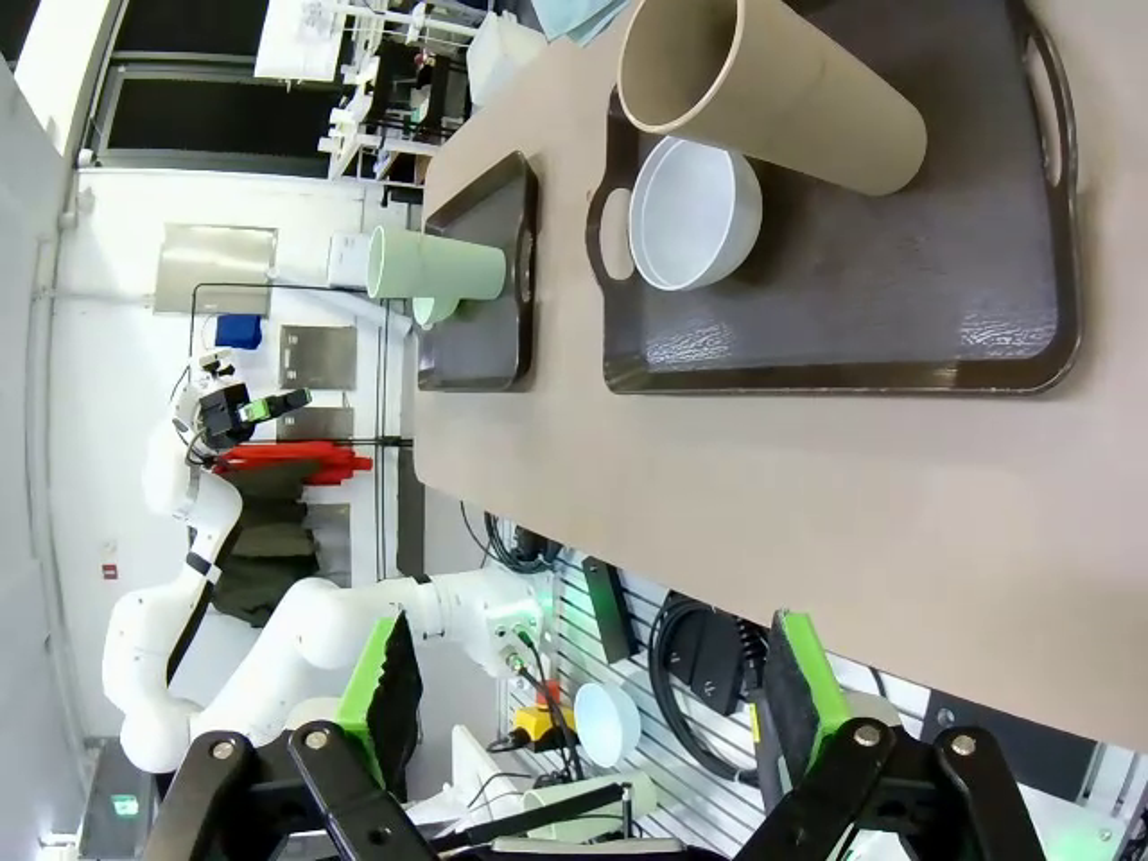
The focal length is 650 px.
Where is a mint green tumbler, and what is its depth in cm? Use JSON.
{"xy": [434, 268], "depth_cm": 72.7}
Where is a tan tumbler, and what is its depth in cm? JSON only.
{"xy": [790, 99], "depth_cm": 23.3}
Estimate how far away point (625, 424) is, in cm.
57.5
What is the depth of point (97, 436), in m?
3.06
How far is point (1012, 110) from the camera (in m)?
0.24
